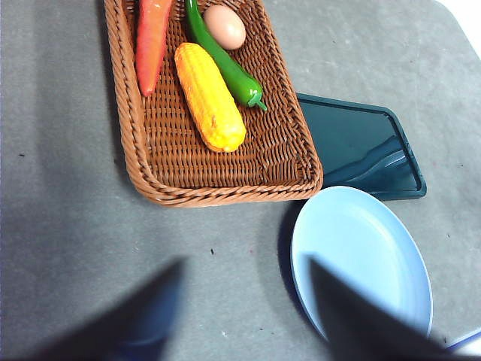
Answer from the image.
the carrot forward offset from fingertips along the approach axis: 10.6 inches
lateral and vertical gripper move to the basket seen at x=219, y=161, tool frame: 1.2 inches to the left, then 1.5 inches down
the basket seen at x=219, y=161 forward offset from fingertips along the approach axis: 9.6 inches
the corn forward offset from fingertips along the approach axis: 9.4 inches
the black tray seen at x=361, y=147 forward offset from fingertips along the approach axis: 15.4 inches
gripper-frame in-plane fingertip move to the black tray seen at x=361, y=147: 6.7 inches to the right, then 2.4 inches down
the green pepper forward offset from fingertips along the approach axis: 12.2 inches
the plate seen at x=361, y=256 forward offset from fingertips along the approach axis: 10.0 inches
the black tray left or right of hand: right
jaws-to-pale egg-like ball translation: 1.1 inches to the left, then 4.0 inches up, then 13.6 inches forward
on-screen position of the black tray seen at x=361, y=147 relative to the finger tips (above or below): above
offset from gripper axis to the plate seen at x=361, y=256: 5.5 inches to the right, then 6.4 inches down
